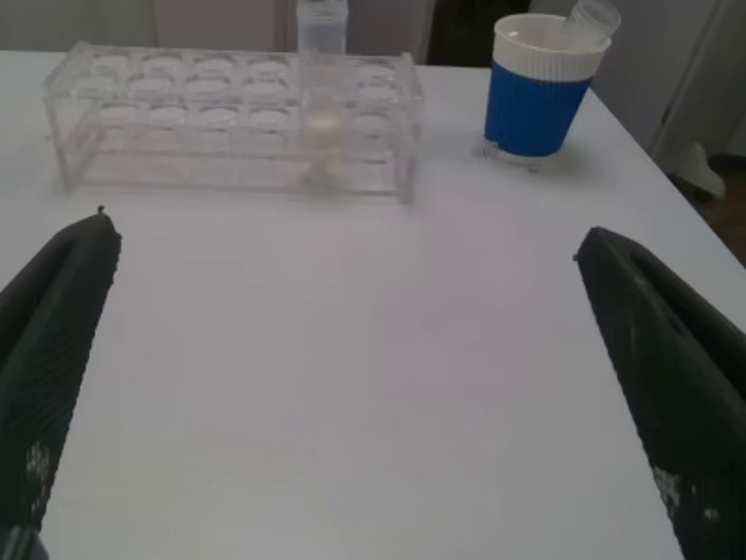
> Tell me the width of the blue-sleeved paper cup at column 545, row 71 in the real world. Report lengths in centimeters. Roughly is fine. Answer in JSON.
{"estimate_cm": 7}
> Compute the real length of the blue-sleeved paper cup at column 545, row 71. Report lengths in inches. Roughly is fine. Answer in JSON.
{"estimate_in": 4}
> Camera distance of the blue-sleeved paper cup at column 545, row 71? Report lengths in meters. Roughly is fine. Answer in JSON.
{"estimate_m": 0.40}
